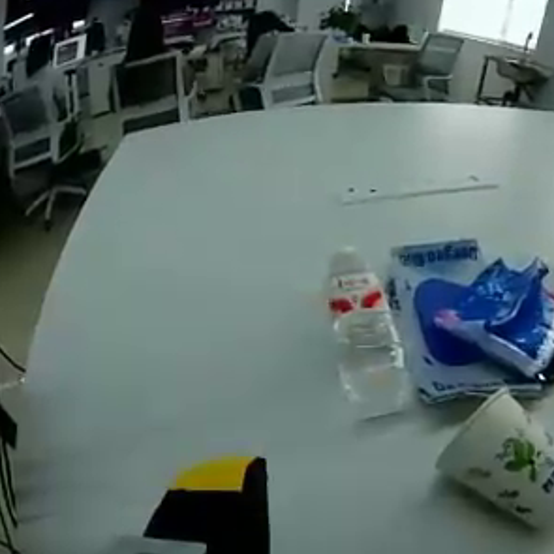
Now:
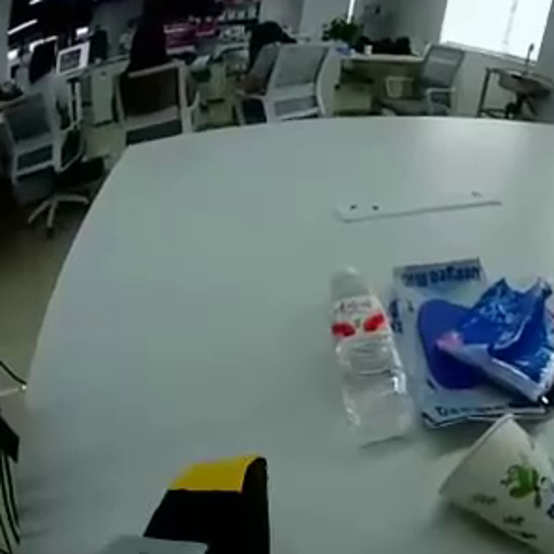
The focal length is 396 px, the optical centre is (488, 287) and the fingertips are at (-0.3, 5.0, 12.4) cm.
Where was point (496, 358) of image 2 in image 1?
[493, 334]
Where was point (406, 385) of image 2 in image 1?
[404, 360]
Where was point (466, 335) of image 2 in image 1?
[463, 312]
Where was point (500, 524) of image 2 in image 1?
[495, 499]
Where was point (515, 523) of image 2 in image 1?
[510, 497]
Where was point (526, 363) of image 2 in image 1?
[523, 340]
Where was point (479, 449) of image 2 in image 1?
[475, 423]
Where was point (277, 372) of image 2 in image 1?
[275, 352]
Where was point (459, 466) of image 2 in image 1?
[454, 440]
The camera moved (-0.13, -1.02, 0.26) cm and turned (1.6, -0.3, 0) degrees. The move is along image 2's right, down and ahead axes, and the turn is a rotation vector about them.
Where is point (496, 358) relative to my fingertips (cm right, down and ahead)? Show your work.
Match in image 1: (493, 334)
Lens distortion: small
Corrected for the turn = (493, 334) rotated by (-1.6, 0.3, 0) degrees = (495, 345)
Parallax in y = 345 - 358 = -13 px
Pixels from centre = 345 - 287 = 58 px
Depth = (focal length × move down - pixels from centre × move ahead) / parallax = (396 × (-1.02) - 58 × 0.26) / (-13) = (-403.92 - 15.08) / (-13) = -419 / (-13) = 32.2 cm
Right of the camera = (x - centre x) × depth / focal length = (496 - 488) × 32.2 / 396 = 0.7 cm
Down from the camera = (y - centre y) × depth / focal length = (358 - 287) × 32.2 / 396 = 5.8 cm
Offset = (right, down, depth) - fingertips = (0.7, 5.8, 32.2) - (-0.3, 5.0, 12.4) = (1.0, 0.8, 19.8) cm
If I closed now, would that point be between the fingertips? no
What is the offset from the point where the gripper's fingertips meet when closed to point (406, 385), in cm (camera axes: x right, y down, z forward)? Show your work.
Match in image 1: (404, 360)
Lens distortion: too large to triangulate
Depth by eye ≈ 31.3 cm
Right of the camera ≈ -6.7 cm
Down from the camera ≈ 8.1 cm
Offset = (right, down, depth) - fingertips = (-6.7, 8.1, 31.3) - (-0.3, 5.0, 12.4) = (-6.4, 3.1, 18.9) cm
If I closed now, would that point be between the fingertips? no
